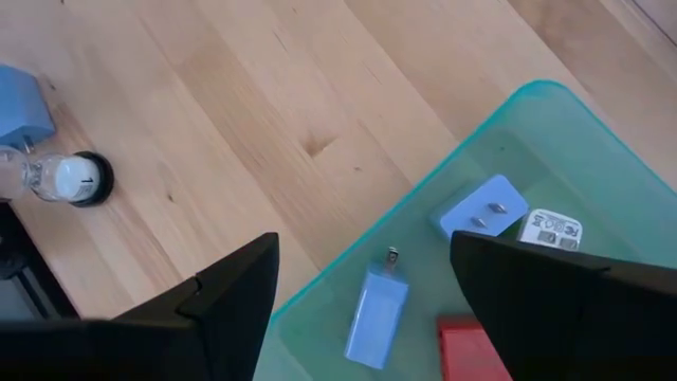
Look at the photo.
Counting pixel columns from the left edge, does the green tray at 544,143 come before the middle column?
No.
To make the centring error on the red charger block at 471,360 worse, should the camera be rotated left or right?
Left.
